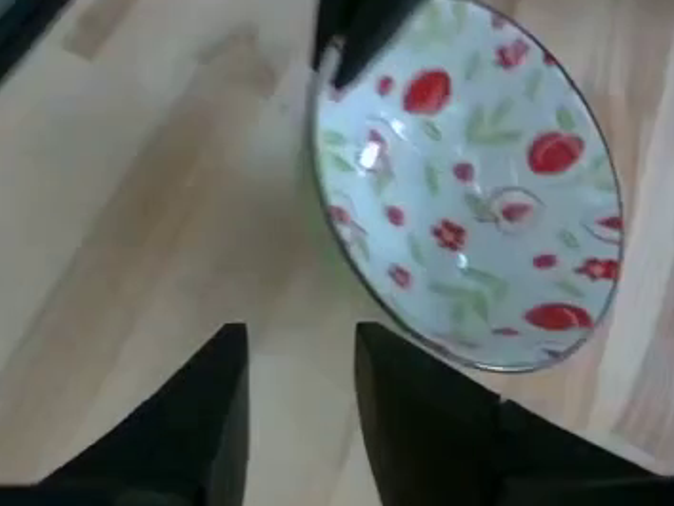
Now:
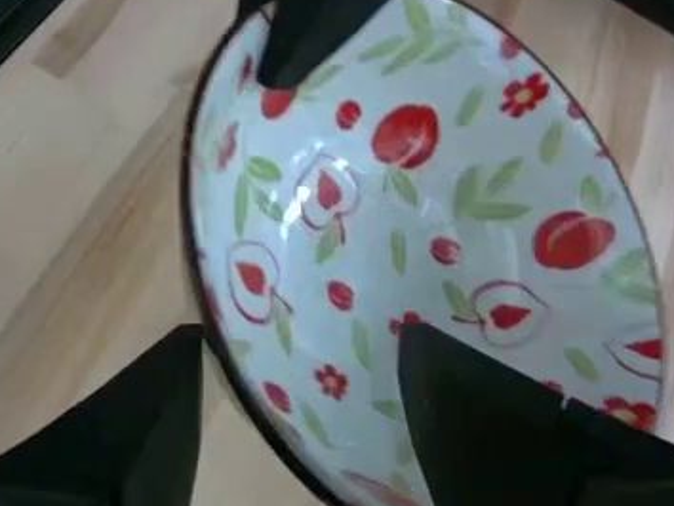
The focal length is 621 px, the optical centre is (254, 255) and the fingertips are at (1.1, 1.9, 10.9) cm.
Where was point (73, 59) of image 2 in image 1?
[99, 41]
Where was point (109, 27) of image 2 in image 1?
[131, 10]
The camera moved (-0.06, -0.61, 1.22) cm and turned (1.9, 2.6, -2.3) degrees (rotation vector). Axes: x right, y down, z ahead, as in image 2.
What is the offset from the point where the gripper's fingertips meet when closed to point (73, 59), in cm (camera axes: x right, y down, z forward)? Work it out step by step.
In image 1: (99, 41)
Lens distortion: small
Corrected for the turn = (99, 41) rotated by (-1.9, -2.6, 2.3) degrees = (79, 55)
Shift in x = 79 - 73 = 6 px, too small to triangulate
Depth: about 26.1 cm
Right of the camera = (x - centre x) * depth / focal length = (73 - 254) * 26.1 / 621 = -7.6 cm
Down from the camera = (y - centre y) * depth / focal length = (59 - 255) * 26.1 / 621 = -8.2 cm
From the fingertips = (right, down, depth) - fingertips = (-7.6, -8.2, 26.1) - (1.1, 1.9, 10.9) = (-8.7, -10.1, 15.2) cm
Between the fingers? no
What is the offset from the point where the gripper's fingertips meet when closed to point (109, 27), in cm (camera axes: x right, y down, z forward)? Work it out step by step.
In image 1: (131, 10)
Lens distortion: small
Corrected for the turn = (131, 10) rotated by (-1.9, -2.6, 2.3) degrees = (113, 26)
Shift in x = 113 - 109 = 4 px, too small to triangulate
Depth: about 27.2 cm
Right of the camera = (x - centre x) * depth / focal length = (109 - 254) * 27.2 / 621 = -6.4 cm
Down from the camera = (y - centre y) * depth / focal length = (27 - 255) * 27.2 / 621 = -10.0 cm
From the fingertips = (right, down, depth) - fingertips = (-6.4, -10.0, 27.2) - (1.1, 1.9, 10.9) = (-7.5, -11.9, 16.3) cm
Between the fingers? no
